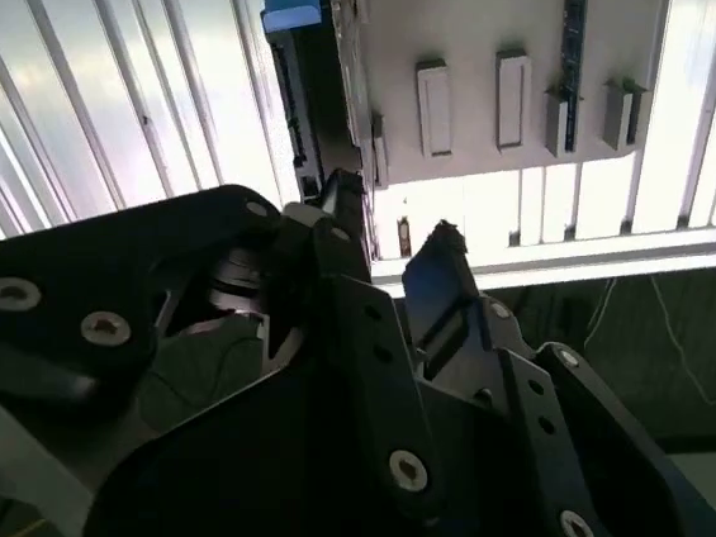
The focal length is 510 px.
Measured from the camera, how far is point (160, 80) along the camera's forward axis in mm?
311

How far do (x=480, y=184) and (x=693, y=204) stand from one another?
0.152 meters

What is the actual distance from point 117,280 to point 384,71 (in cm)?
25.7

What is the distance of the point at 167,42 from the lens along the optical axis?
0.299m

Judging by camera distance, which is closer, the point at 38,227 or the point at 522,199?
the point at 522,199

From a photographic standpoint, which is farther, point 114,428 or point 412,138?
point 412,138

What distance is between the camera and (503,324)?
4.59 inches

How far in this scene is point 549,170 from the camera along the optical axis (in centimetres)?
33.8

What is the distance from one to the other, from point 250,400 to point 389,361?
0.87 inches

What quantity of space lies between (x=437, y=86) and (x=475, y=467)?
258mm

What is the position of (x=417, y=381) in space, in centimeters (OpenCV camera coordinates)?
(1.0, 1.9, 8.7)

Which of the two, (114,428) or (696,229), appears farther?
(696,229)

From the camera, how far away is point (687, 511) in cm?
8.4

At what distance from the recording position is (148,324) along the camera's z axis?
0.231 feet

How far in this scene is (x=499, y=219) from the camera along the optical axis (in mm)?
360

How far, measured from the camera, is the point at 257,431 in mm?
69

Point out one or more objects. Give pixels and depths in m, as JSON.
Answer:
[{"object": "disk", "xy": [322, 91], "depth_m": 0.160}]

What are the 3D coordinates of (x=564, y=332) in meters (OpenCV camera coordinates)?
(0.602, 0.186, 1.466)
